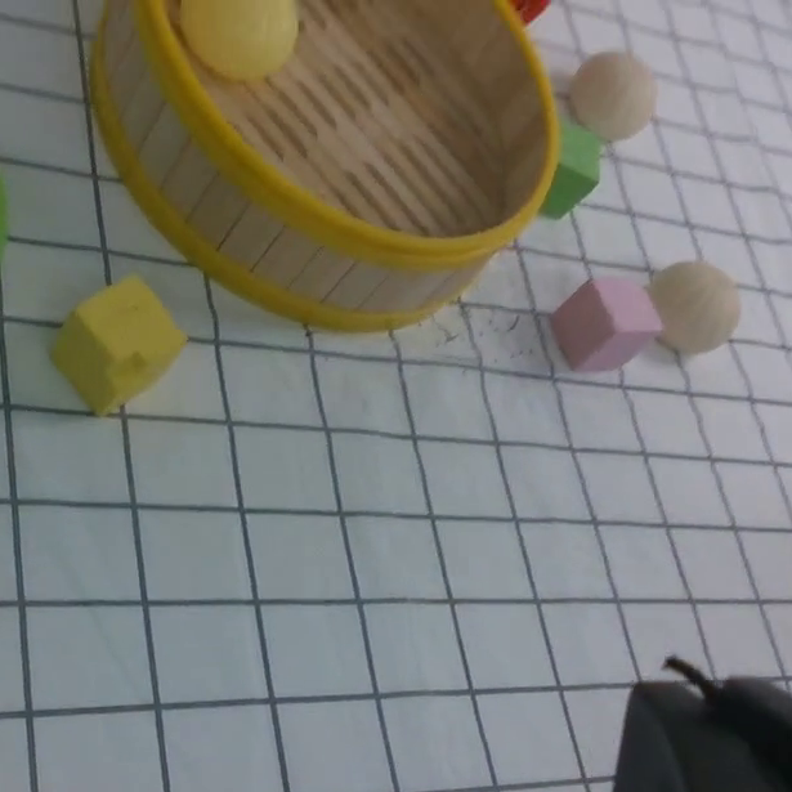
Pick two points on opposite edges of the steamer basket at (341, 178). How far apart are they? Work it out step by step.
True size: about 21.4 cm
Edges: (116, 165), (555, 165)
Size in pixels = 555 - 116 = 439 px
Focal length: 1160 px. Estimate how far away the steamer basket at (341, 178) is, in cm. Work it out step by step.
Distance from the camera = focal length * true size / size in pixels = 1160 * 21.4 / 439 = 56.5 cm
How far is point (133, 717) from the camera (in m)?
0.428
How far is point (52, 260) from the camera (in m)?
0.498
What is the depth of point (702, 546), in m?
0.612
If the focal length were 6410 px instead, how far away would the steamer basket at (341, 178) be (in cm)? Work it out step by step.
Distance from the camera = focal length * true size / size in pixels = 6410 * 21.4 / 439 = 312.5 cm
